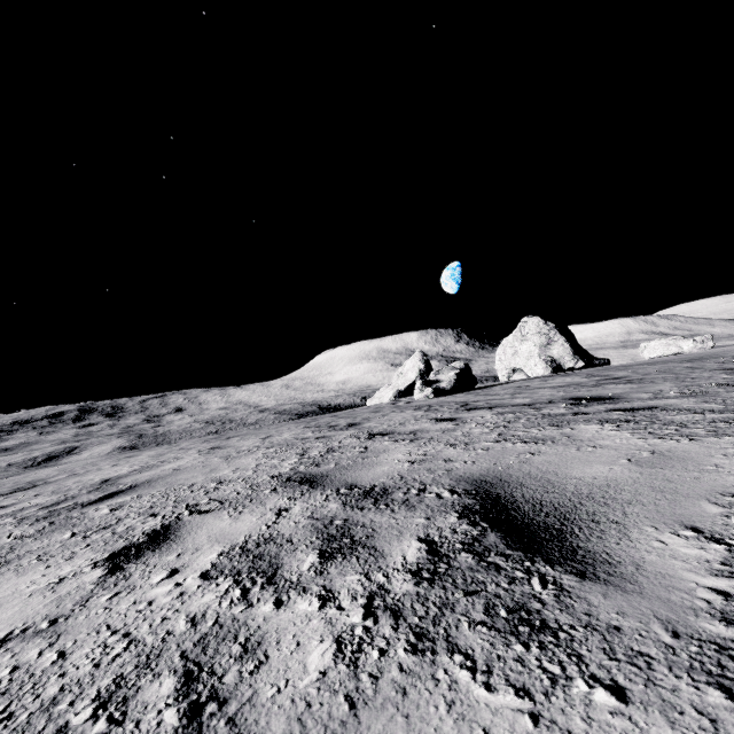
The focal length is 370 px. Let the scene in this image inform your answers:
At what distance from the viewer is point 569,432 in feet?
9.70

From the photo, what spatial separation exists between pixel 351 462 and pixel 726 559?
2583 mm

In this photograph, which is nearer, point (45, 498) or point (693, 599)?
point (693, 599)

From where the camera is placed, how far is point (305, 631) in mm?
1030

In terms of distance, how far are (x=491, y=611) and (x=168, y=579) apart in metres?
1.32

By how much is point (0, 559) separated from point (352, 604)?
2568 mm

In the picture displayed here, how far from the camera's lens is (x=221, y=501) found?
2.71 metres

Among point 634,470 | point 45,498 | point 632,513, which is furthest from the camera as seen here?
point 45,498

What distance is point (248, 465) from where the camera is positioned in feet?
14.1

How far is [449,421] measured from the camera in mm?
5113

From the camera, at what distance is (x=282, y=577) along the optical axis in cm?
137

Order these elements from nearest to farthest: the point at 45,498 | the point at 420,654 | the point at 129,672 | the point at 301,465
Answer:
the point at 420,654, the point at 129,672, the point at 301,465, the point at 45,498

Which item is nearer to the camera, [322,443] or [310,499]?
[310,499]

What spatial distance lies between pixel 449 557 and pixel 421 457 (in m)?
1.75

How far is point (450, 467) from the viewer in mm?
2512

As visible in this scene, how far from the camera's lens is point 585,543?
122 centimetres

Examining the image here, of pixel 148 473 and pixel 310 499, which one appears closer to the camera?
pixel 310 499

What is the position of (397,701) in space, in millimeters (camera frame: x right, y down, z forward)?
(62, 684, 751)

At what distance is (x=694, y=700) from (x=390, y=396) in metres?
32.5

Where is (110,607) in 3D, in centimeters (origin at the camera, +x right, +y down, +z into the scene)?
(-97, 91, 139)

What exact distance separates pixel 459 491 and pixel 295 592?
103 centimetres

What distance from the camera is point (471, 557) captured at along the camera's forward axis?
4.12ft

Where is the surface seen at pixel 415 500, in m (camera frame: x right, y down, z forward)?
(0.26, 0.71, 1.94)
